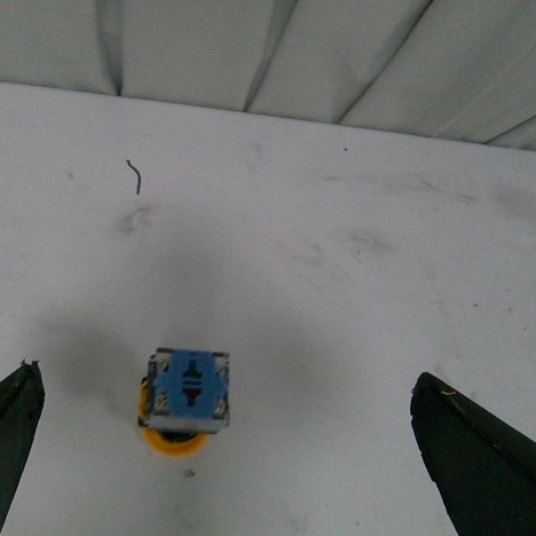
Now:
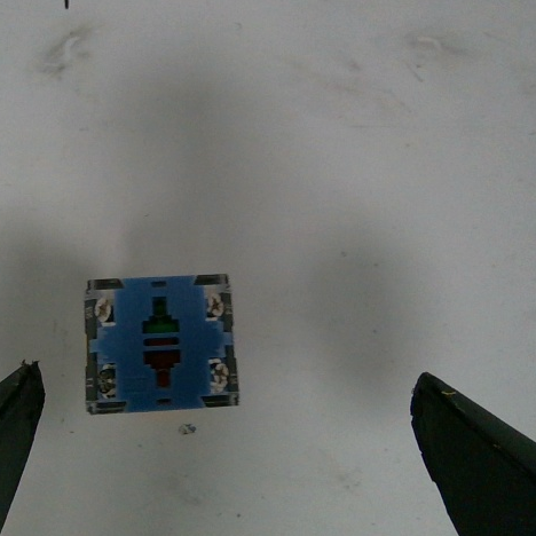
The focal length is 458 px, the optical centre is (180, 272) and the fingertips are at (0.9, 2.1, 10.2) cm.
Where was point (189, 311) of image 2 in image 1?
[208, 369]
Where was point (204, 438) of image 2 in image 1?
[200, 480]
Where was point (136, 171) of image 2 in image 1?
[171, 297]
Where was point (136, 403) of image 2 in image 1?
[177, 412]
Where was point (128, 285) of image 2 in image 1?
[177, 352]
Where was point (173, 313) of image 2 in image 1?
[199, 369]
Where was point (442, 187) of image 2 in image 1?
[371, 330]
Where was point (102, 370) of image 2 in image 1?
[157, 393]
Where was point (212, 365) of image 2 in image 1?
[217, 399]
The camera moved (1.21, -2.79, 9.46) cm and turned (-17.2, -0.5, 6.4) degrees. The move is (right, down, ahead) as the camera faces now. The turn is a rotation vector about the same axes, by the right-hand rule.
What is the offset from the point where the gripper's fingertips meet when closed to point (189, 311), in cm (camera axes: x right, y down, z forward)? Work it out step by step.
In image 1: (208, 369)
Lens distortion: small
Corrected for the turn = (208, 369) rotated by (17.2, 0.5, -6.4) degrees = (214, 226)
Parallax in y = 226 − 311 = -85 px
Pixels from centre = 226 − 272 = -46 px
Depth = (focal length × move down − pixels from centre × move ahead) ÷ parallax = (458 × (-2.79) − (-46) × 9.46) ÷ (-85) = (-1277.82 − (-435.16)) ÷ (-85) = -842.66 ÷ (-85) = 9.9 cm
Right of the camera = (x − centre x) × depth ÷ focal length = (189 − 180) × 9.9 ÷ 458 = 0.2 cm
Down from the camera = (y − centre y) × depth ÷ focal length = (311 − 272) × 9.9 ÷ 458 = 0.8 cm
From the fingertips = (right, down, depth) − fingertips = (0.2, 0.8, 9.9) − (0.9, 2.1, 10.2) = (-0.7, -1.3, -0.3) cm
Would closing now pinch that exact spot? maybe
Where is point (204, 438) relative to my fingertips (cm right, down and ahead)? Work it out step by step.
In image 1: (200, 480)
Lens distortion: small
Corrected for the turn = (200, 480) rotated by (17.2, 0.5, -6.4) degrees = (216, 327)
Parallax in y = 327 − 438 = -111 px
Pixels from centre = 327 − 272 = 55 px
Depth = (focal length × move down − pixels from centre × move ahead) ÷ parallax = (458 × (-2.79) − 55 × 9.46) ÷ (-111) = (-1277.82 − 520.3) ÷ (-111) = -1798.12 ÷ (-111) = 16.2 cm
Right of the camera = (x − centre x) × depth ÷ focal length = (204 − 180) × 16.2 ÷ 458 = 0.8 cm
Down from the camera = (y − centre y) × depth ÷ focal length = (438 − 272) × 16.2 ÷ 458 = 5.9 cm
From the fingertips = (right, down, depth) − fingertips = (0.8, 5.9, 16.2) − (0.9, 2.1, 10.2) = (-0.1, 3.8, 6.0) cm
Would closing now pinch that exact spot? no
